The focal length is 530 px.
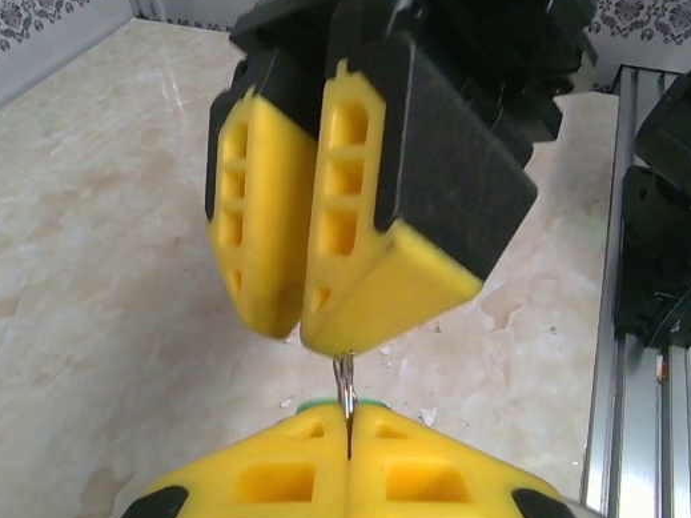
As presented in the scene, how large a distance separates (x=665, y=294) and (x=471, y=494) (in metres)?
0.406

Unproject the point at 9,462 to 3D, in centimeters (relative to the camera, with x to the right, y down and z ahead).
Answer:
(-22.1, 13.4, 34.6)

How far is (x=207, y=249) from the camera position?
1.529 feet

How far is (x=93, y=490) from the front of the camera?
13.10 inches

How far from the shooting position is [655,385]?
366 millimetres

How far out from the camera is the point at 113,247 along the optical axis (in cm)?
47.3

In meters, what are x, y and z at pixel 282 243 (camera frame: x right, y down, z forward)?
(-0.017, -0.004, 0.141)

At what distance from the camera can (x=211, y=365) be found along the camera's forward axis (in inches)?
15.32

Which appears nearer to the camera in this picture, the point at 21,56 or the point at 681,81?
the point at 681,81

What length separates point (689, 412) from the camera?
0.351 m

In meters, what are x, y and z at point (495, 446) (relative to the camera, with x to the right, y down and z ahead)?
(0.097, 0.121, 0.341)

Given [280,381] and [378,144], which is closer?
[378,144]

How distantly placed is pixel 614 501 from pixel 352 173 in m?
0.309

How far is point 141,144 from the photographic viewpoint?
576 mm

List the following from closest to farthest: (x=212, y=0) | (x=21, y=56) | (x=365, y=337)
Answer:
1. (x=365, y=337)
2. (x=21, y=56)
3. (x=212, y=0)

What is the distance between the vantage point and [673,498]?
31.7 centimetres

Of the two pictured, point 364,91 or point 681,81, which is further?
point 681,81

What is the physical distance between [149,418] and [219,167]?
27.5cm

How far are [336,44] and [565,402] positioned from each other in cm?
32.3

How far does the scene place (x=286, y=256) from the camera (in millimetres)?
142

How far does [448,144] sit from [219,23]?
839mm

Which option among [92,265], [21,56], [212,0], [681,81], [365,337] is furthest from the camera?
[212,0]

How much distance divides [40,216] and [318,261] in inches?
19.27
